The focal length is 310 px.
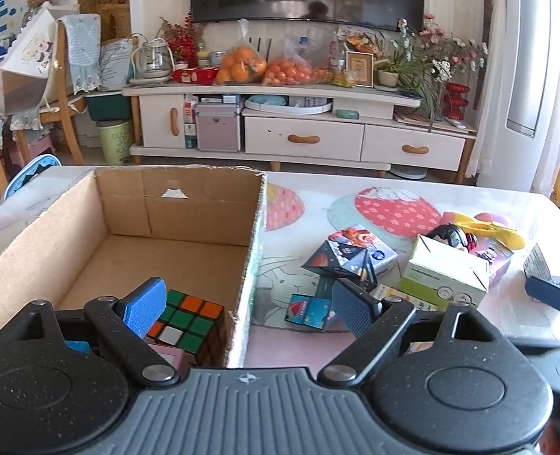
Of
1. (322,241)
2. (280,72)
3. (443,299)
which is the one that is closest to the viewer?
(443,299)

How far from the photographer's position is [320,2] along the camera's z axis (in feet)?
3.860

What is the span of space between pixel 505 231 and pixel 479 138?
1.265 metres

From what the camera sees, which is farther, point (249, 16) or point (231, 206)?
point (249, 16)

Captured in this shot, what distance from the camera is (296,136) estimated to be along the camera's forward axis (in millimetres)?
1308

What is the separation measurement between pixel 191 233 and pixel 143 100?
1.279 meters

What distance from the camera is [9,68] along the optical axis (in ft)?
2.619

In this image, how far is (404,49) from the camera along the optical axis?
4.105ft

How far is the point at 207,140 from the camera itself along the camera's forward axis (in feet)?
4.482

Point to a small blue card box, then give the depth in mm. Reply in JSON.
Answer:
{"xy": [308, 310], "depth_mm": 265}

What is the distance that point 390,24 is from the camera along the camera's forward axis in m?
1.202

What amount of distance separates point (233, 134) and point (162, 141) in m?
0.389

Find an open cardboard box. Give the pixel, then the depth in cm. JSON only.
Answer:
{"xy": [181, 210], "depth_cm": 33.3}

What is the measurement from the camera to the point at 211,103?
1270mm

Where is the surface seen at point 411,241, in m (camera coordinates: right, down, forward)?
(0.169, 0.019, 0.367)

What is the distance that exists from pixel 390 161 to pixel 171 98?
106.9 cm

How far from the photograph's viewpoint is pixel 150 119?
4.460 feet

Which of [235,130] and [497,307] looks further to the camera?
[235,130]

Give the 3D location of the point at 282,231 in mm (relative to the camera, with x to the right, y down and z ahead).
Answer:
(3, 5, 377)
